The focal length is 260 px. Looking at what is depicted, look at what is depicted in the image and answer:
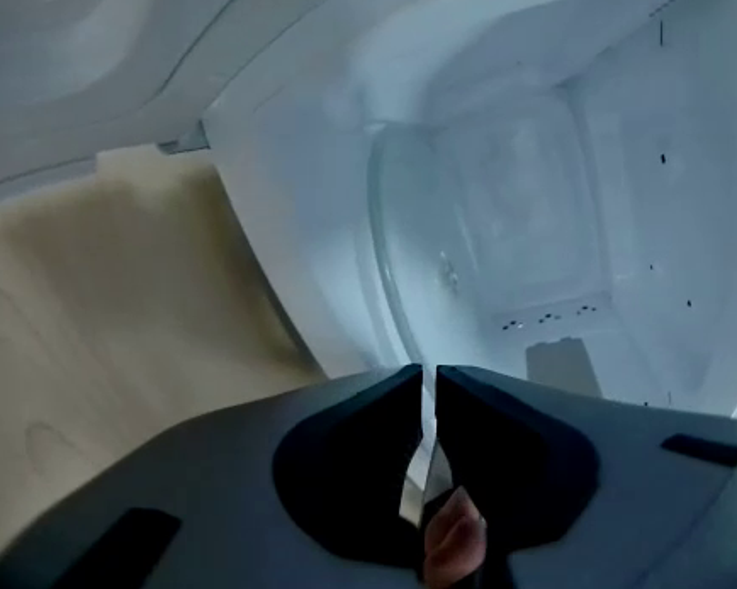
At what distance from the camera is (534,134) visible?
0.688ft

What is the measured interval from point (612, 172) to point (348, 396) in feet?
0.964

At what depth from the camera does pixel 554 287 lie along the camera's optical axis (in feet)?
0.975

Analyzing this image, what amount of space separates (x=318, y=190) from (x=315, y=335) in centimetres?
6.3

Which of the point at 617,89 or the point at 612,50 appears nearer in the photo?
the point at 612,50

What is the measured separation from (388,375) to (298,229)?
6.7 centimetres

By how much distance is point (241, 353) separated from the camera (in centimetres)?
12.0

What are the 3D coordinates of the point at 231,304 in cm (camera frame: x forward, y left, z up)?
(12.0, 6.4, -0.6)

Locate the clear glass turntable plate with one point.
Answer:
(398, 233)

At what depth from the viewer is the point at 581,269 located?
265 mm

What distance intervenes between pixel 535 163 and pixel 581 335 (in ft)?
0.711

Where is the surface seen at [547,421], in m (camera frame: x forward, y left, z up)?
(0.057, -0.046, -0.037)

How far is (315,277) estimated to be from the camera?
10.2cm

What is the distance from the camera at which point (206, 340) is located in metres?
0.108

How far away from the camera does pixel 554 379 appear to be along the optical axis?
8.66 inches

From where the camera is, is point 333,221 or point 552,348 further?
point 552,348

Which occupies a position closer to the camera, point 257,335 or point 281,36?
point 281,36

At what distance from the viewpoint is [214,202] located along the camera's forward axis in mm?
115
